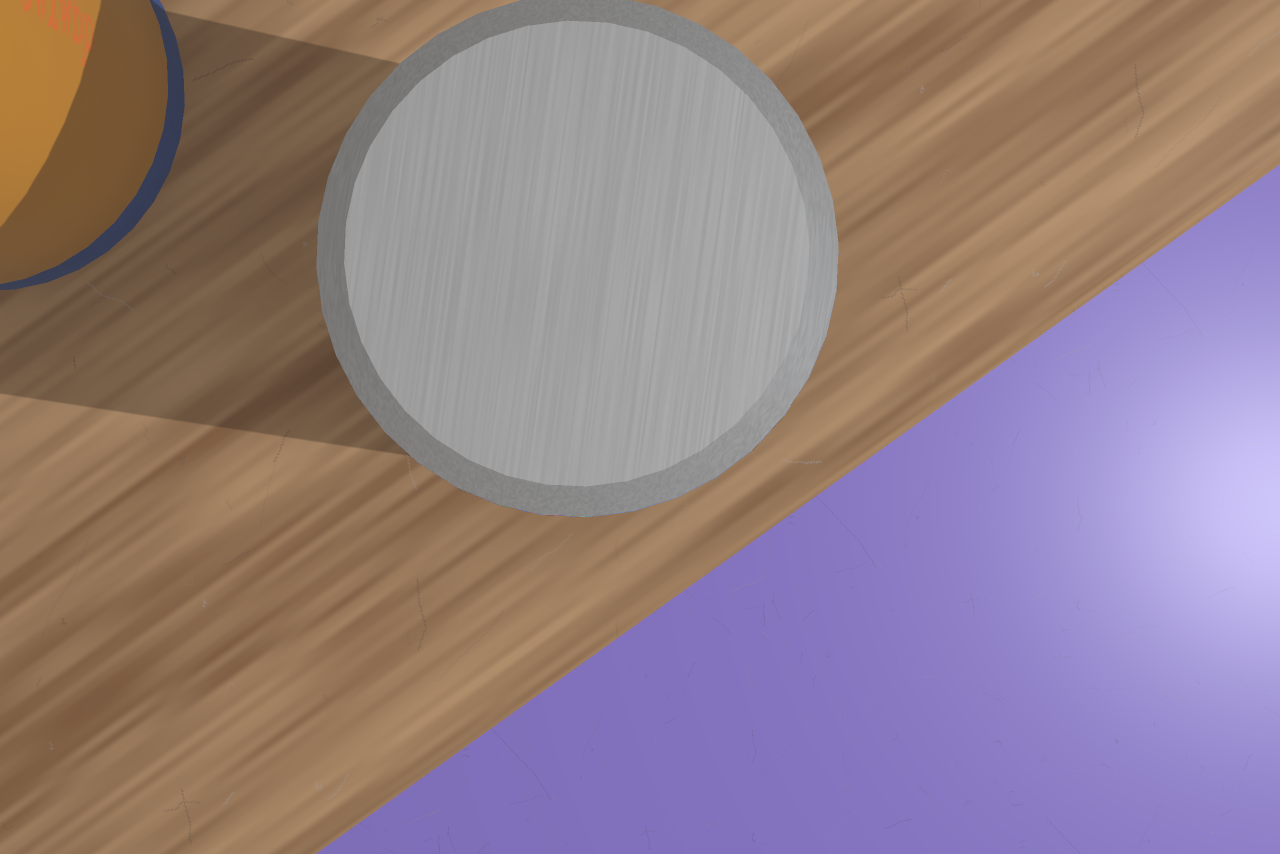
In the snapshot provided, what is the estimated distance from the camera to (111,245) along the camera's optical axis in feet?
1.315

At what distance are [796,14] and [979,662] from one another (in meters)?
0.945

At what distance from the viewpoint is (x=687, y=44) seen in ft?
0.923

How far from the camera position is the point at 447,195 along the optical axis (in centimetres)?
28.1

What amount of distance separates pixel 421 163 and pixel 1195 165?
17.7 cm

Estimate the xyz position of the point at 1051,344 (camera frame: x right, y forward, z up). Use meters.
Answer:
(0.238, 1.306, 0.048)

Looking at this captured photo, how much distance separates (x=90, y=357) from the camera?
403mm

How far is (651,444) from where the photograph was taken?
28.2cm

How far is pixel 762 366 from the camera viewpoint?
0.282 metres

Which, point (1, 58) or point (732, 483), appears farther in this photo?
point (732, 483)

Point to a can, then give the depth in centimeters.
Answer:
[577, 256], 28.1 centimeters

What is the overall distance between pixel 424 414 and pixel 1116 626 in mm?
1077

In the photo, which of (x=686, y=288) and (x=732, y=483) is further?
(x=732, y=483)

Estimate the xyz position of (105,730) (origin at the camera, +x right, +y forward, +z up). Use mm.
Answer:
(-96, 404, -54)

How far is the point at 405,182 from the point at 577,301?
0.026 metres

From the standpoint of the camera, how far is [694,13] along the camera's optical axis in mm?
403

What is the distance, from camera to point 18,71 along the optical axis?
0.980ft
